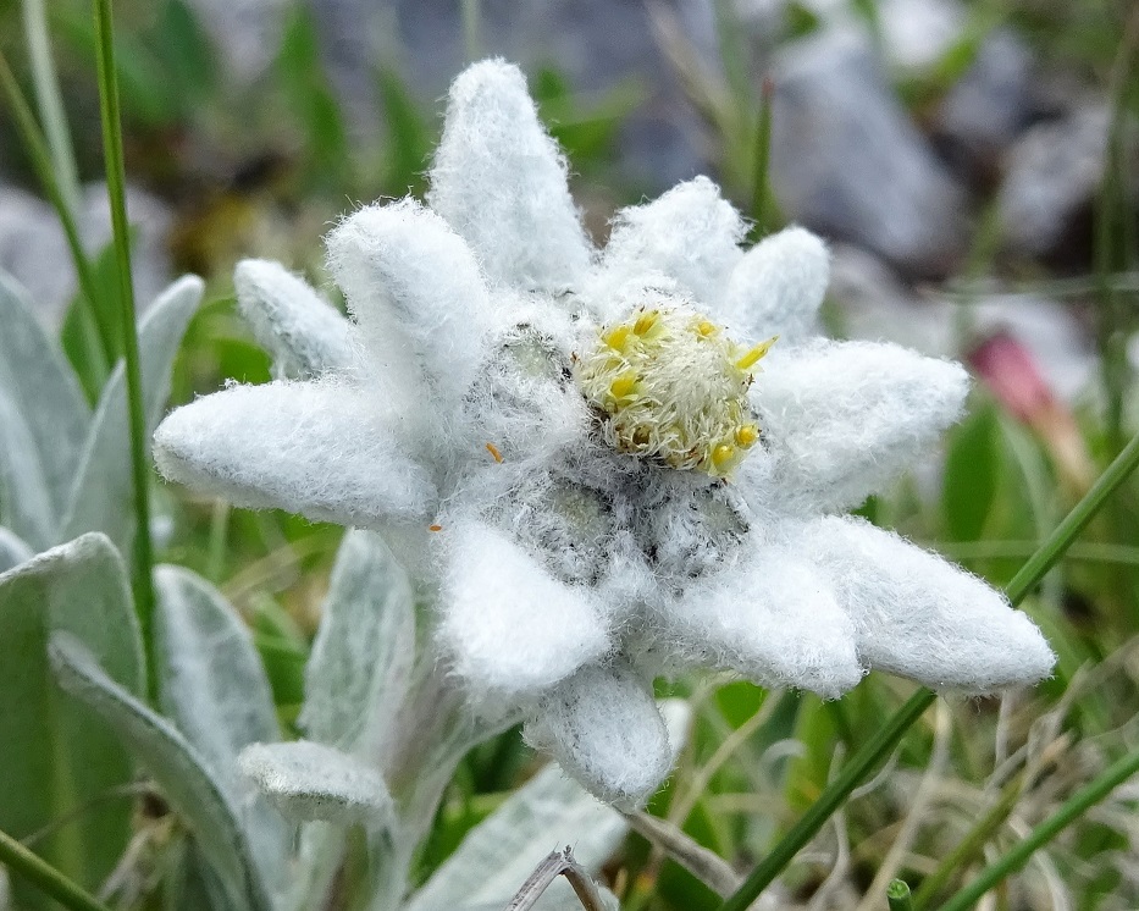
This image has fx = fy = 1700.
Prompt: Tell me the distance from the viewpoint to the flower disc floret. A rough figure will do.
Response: ~66mm

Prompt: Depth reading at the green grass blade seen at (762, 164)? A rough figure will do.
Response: ~92mm

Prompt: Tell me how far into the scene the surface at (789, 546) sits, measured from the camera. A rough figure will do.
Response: ~70mm

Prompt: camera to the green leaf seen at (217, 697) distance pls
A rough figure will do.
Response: ~81mm

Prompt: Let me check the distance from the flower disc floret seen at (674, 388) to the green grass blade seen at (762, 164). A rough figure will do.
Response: ~30mm

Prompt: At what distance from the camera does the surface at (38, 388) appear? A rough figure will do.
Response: ~85mm

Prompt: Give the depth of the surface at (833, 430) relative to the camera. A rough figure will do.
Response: ~72mm

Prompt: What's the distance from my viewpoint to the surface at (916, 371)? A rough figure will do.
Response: ~72mm

